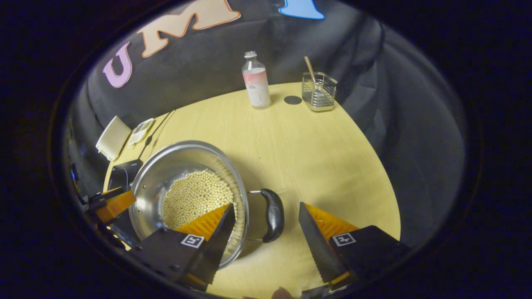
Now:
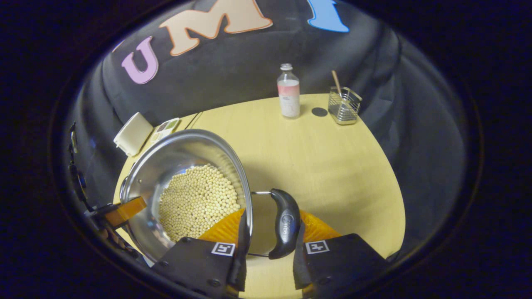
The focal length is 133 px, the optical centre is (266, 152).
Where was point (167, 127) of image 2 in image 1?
[142, 128]
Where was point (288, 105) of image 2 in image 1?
[255, 94]
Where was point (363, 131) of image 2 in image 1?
[342, 118]
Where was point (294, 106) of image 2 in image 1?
[262, 94]
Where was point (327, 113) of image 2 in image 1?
[301, 100]
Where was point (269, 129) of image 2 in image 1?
[237, 121]
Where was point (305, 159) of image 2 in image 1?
[275, 151]
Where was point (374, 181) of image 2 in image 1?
[358, 171]
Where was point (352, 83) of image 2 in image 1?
[330, 70]
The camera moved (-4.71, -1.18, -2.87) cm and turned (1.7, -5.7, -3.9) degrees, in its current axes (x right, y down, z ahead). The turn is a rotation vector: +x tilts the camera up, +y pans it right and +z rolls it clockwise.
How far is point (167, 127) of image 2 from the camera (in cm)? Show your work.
Same point in image 1: (142, 128)
Lens distortion: too large to triangulate
Depth by eye ≈ 48.8 cm
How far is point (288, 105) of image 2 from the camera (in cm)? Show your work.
Same point in image 1: (255, 94)
Lens distortion: too large to triangulate
Depth by eye ≈ 37.2 cm
